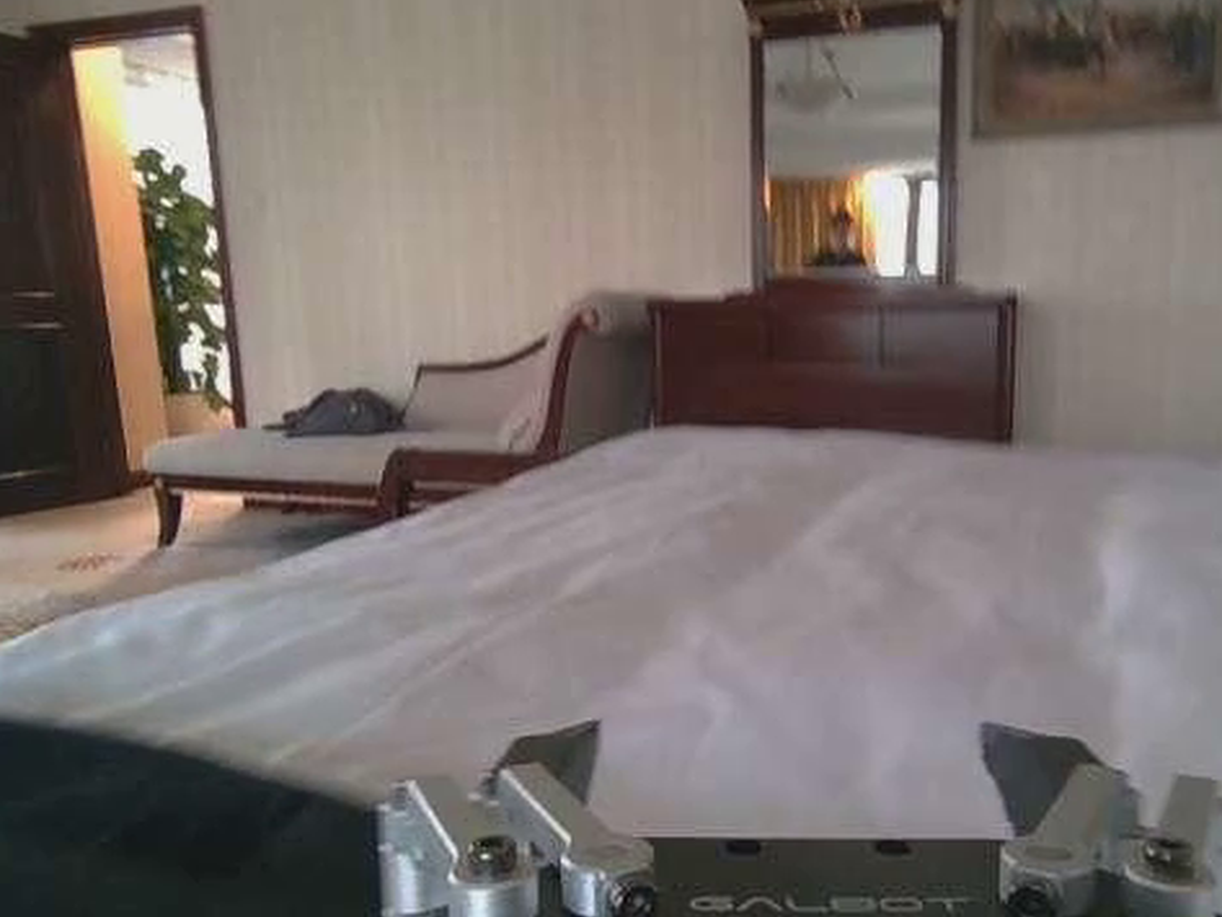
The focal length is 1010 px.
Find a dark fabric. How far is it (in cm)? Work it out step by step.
Location: (357, 409)
Endpoints: (284, 415), (395, 409)
Apparent size = sqrt((395 - 284)^2 + (415 - 409)^2) = 111 px
Physical size: about 44.5 cm
Depth = focal length * physical size / apparent size = 1010 * 44.5 / 111 = 404.9 cm
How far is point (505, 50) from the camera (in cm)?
376.4
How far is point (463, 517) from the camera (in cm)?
109.9
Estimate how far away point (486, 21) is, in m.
3.763
